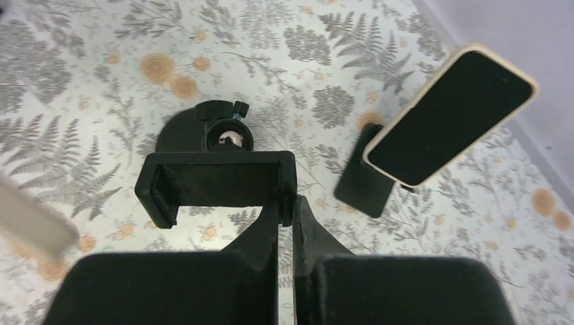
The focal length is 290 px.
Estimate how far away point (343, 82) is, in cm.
40.4
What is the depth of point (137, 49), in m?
0.362
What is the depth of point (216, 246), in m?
0.350
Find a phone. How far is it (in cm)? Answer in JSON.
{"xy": [479, 89], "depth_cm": 24.2}
